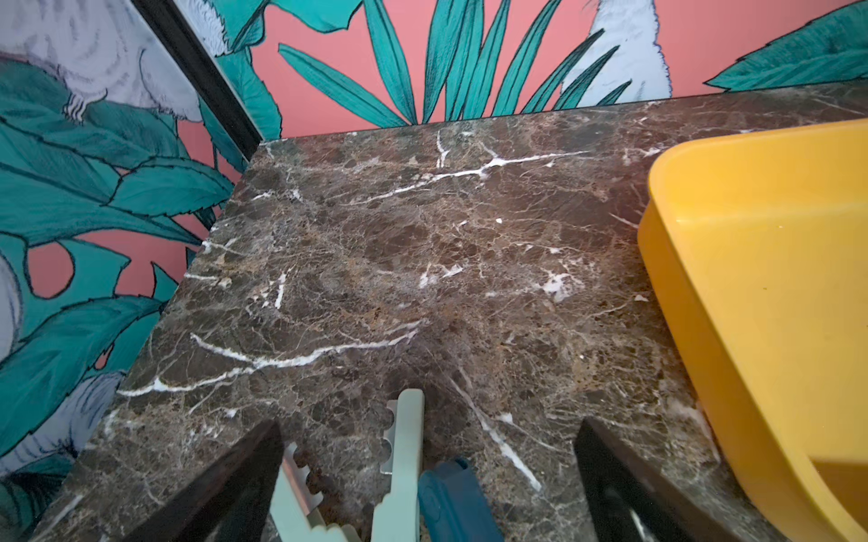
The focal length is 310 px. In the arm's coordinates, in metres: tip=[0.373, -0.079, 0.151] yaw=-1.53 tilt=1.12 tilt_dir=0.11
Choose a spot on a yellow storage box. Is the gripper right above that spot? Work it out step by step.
Yellow storage box: pixel (755, 224)
Where the gripper would land: (452, 469)
Error right in the image: about 0.266 m
Error up in the image: about 0.160 m
Image right, in the arm's axes = (cos(yaw), sin(yaw)) = (cos(-1.53), sin(-1.53)) = (0.041, -0.999)
Image up, in the arm's axes = (-sin(yaw), cos(yaw)) = (0.999, 0.041)
Move = error right * image right + error up * image up = 0.266 * (0.041, -0.999) + 0.160 * (0.999, 0.041) = (0.171, -0.259) m
New position = tip + move = (0.373, -0.079) + (0.171, -0.259) = (0.544, -0.338) m
Length of the move = sqrt(0.171^2 + (-0.259)^2) = 0.310 m
Lined up (within 0.02 m)? 0.310 >= 0.02, so no
